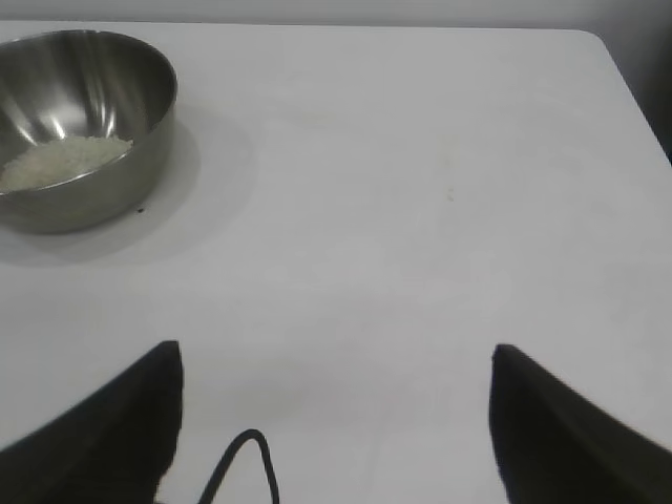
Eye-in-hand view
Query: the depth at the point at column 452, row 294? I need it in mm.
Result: 412
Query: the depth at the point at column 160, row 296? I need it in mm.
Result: 409
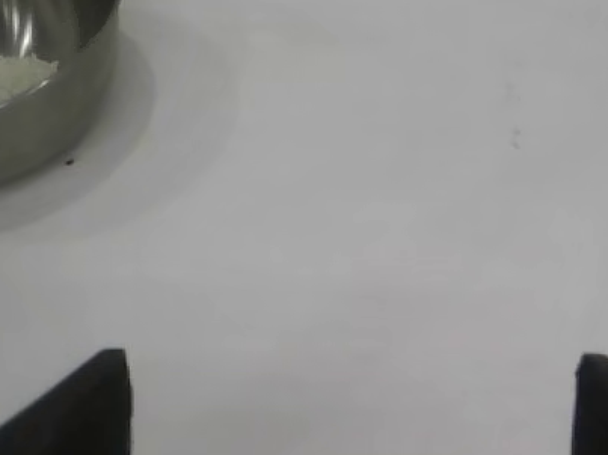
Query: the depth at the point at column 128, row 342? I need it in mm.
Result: 395
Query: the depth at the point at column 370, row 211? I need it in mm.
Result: 441
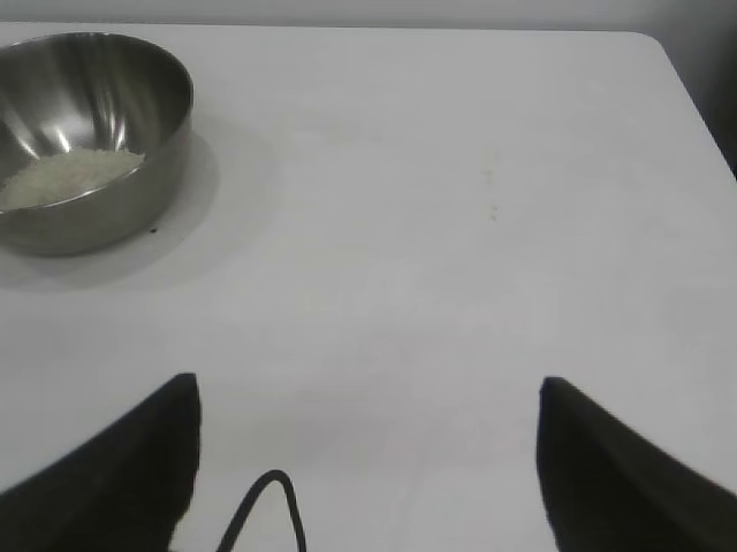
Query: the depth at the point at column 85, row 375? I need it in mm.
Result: 383
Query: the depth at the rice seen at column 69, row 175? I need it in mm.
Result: 495
